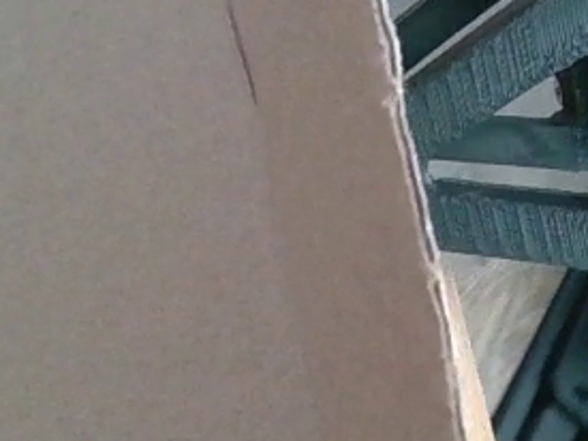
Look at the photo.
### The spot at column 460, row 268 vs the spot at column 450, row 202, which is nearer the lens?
It's the spot at column 450, row 202.

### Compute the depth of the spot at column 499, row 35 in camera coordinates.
Close to 111 mm.

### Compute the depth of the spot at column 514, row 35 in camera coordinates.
Its depth is about 110 mm.

